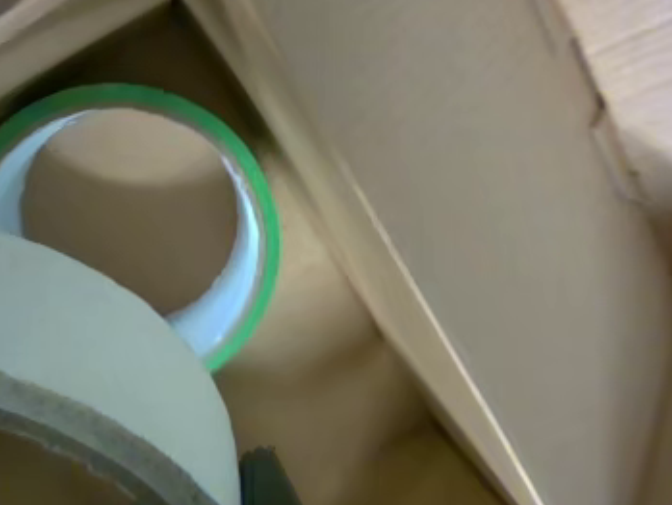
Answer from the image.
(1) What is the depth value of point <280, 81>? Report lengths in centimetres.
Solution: Looks like 12.6 cm.
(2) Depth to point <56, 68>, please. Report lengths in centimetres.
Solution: 15.7 cm, roughly.
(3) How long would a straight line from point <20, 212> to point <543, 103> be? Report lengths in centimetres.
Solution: Approximately 17.2 cm.
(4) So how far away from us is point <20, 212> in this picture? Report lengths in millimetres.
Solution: Point <20, 212> sits about 200 mm away.
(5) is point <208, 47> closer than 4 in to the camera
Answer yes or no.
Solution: no
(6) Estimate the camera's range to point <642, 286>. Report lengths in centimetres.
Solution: It's 23.3 cm away.
